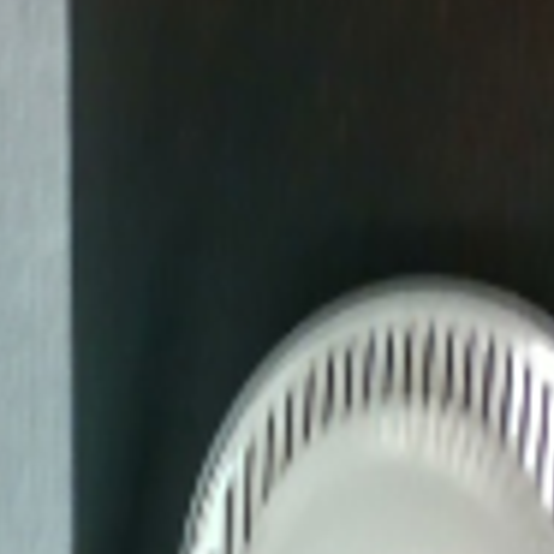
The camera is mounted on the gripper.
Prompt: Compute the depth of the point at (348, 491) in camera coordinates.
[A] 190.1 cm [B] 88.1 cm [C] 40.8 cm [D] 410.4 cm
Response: [C] 40.8 cm

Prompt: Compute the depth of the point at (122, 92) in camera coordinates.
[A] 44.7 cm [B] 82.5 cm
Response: [A] 44.7 cm

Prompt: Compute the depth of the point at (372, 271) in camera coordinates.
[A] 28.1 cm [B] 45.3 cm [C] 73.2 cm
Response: [B] 45.3 cm

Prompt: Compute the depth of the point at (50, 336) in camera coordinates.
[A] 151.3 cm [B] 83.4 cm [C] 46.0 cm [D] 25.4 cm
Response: [C] 46.0 cm

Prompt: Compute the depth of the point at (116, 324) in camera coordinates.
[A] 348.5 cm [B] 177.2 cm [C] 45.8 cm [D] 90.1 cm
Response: [C] 45.8 cm

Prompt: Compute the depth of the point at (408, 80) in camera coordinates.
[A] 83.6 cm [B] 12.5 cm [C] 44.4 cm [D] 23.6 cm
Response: [C] 44.4 cm

